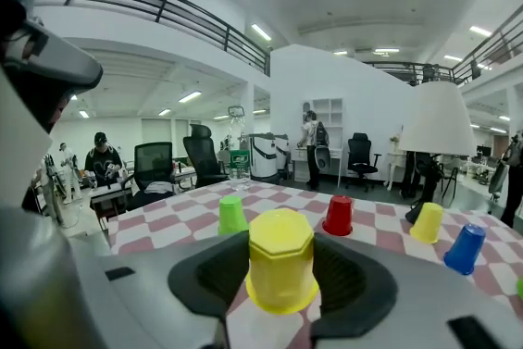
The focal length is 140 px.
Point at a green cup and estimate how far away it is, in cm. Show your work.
Position in the image: (230, 213)
Edge pixels: (218, 214), (244, 214)
Span in the image = 244 - 218 = 26 px
Physical span ≈ 5.6 cm
Distance from the camera = focal length · physical span / span in the image = 140 · 5.6 / 26 = 30.2 cm
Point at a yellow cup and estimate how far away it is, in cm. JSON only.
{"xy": [280, 256], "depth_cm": 7.2}
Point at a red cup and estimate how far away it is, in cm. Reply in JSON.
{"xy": [340, 215], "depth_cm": 28.5}
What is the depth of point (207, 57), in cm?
199.8
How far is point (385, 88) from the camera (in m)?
2.437
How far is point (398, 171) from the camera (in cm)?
258.6
